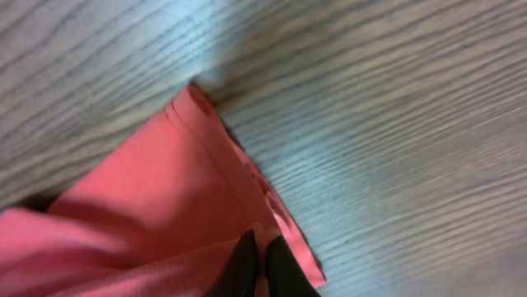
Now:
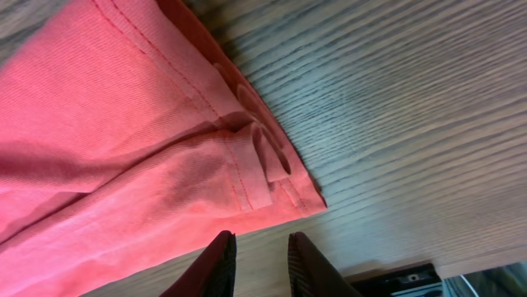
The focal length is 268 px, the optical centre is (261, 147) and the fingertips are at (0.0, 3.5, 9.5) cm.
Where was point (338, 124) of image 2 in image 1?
[331, 214]
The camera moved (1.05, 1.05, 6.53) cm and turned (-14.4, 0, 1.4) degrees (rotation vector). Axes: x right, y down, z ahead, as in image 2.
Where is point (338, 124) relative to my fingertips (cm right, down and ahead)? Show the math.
Same point in image 1: (331, 214)
Lens distortion: small
Without the rotation = (331, 214) rotated by (14.4, 0, -1.4) degrees = (330, 144)
Parallax in y = 144 - 124 = 20 px
Pixels from centre = 144 - 147 = -3 px
Depth = (focal length × move down - pixels from centre × move ahead) / parallax = (268 × 1.05 - (-3) × 6.53) / 20 = (281.4 - (-19.59)) / 20 = 300.99 / 20 = 15.0 cm
Right of the camera = (x - centre x) × depth / focal length = (338 - 261) × 15.0 / 268 = 4.3 cm
Down from the camera = (y - centre y) × depth / focal length = (124 - 147) × 15.0 / 268 = -1.3 cm
Offset = (right, down, depth) - fingertips = (4.3, -1.3, 15.0) - (0.0, 3.5, 9.5) = (4.3, -4.8, 5.5) cm
If I closed now, would that point be between the fingertips? no
